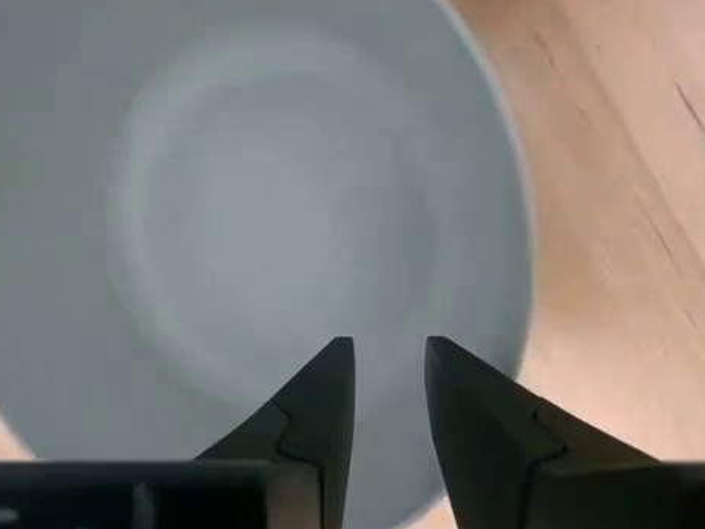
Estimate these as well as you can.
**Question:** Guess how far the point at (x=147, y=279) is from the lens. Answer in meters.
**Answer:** 0.174 meters

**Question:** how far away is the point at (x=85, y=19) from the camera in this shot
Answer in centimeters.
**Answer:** 15.3 centimeters

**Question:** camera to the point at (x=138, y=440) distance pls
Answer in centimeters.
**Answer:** 15.9 centimeters

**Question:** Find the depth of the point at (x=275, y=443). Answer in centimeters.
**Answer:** 6.1 centimeters

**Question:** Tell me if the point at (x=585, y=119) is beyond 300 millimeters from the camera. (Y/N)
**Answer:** N

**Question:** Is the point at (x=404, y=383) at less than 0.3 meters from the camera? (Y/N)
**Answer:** Y

